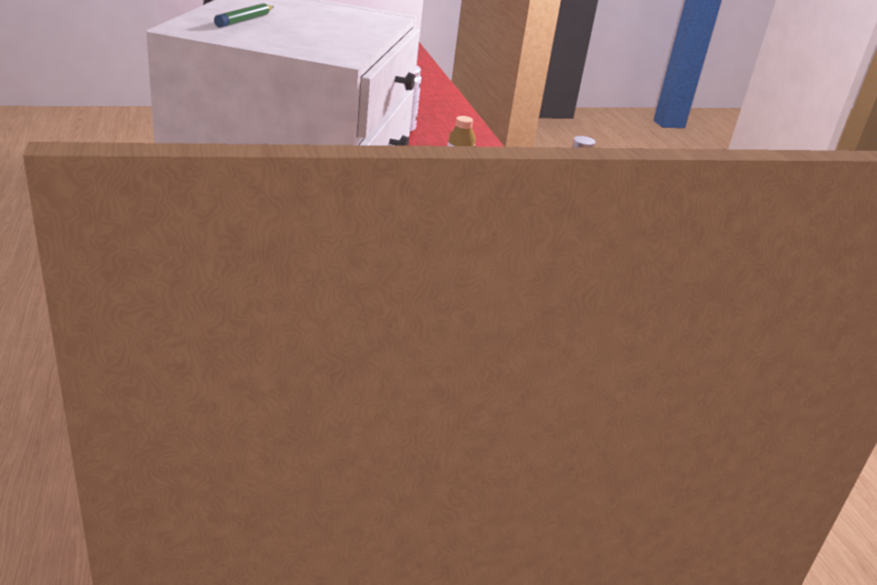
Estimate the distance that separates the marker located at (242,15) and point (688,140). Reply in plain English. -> The distance of the marker located at (242,15) from point (688,140) is about 3.46 metres.
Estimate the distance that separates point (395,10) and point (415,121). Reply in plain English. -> The distance of point (395,10) from point (415,121) is about 0.76 metres.
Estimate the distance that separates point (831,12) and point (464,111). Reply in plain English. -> The distance of point (831,12) from point (464,111) is about 2.30 metres.
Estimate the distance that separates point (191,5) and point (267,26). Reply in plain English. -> The distance of point (191,5) from point (267,26) is about 1.17 metres.
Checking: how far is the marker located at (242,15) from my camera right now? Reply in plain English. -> The marker located at (242,15) has a depth from the camera of 1.16 metres.
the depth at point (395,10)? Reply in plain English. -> The depth of point (395,10) is 2.33 metres.
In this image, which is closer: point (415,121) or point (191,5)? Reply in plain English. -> Between point (415,121) and point (191,5), the one that comes first in depth is point (415,121).
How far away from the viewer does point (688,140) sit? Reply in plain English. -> Point (688,140) has a depth from the camera of 4.22 metres.
